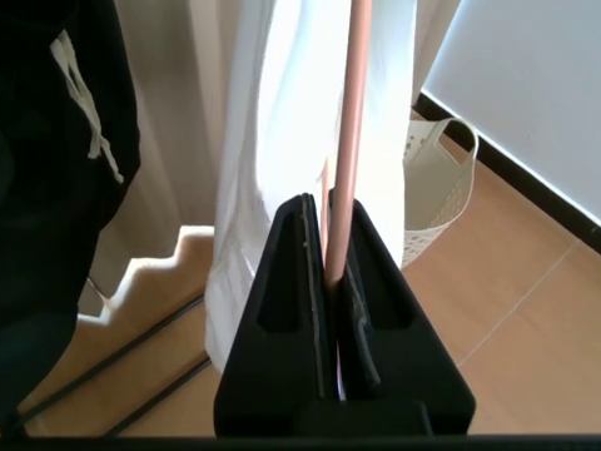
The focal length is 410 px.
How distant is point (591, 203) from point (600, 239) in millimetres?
130

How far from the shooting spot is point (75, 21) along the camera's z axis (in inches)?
14.17

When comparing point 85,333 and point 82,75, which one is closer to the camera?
point 82,75

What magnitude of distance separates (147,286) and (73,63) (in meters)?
0.933

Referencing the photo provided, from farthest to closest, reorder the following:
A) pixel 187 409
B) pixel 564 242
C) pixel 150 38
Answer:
pixel 564 242, pixel 187 409, pixel 150 38

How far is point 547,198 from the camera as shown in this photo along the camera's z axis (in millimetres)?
1395

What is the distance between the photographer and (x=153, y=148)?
922 mm

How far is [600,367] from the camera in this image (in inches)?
45.27

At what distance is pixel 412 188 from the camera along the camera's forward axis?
132.5 centimetres

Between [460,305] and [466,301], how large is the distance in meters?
0.026

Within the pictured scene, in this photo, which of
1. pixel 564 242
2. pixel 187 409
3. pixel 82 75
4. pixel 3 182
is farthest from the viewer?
pixel 564 242

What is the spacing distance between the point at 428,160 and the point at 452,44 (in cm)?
47.8

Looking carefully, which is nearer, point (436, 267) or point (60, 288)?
point (60, 288)

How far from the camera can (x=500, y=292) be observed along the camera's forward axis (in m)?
1.278

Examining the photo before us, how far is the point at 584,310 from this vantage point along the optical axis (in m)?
1.251

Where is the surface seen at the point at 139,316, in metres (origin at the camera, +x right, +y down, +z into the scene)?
(-0.463, 0.260, 1.142)

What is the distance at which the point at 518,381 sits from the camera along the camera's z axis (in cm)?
112.2

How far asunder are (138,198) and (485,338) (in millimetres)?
1041

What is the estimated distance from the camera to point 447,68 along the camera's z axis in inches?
57.34

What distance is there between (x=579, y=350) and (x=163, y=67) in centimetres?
132.2

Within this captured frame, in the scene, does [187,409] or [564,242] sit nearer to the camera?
[187,409]

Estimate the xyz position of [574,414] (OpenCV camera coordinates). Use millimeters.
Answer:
(720, 498, 1078)

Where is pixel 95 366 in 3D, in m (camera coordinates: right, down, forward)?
(-0.544, 0.374, 1.048)
